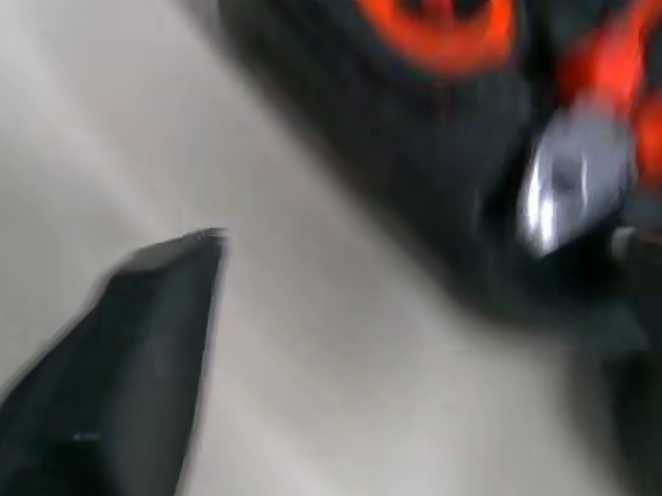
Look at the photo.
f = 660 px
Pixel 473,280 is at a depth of 6 inches.
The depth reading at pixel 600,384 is 6 inches.
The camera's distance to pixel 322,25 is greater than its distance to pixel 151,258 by 2 inches.
